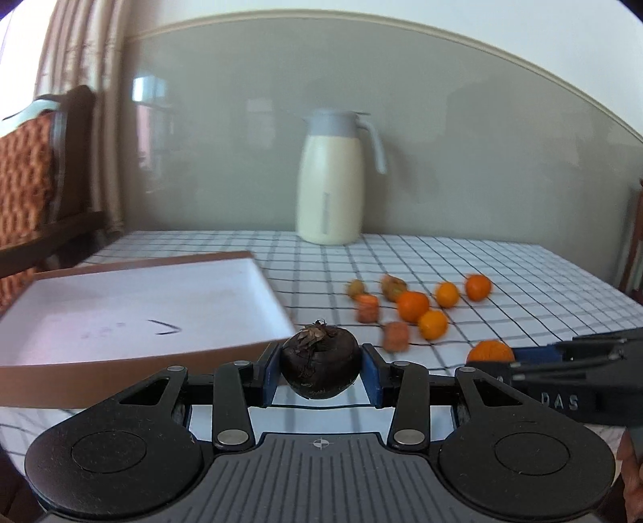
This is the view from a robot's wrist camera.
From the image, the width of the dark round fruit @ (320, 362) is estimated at 0.037 meters.
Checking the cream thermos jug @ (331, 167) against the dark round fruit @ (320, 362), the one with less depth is the dark round fruit.
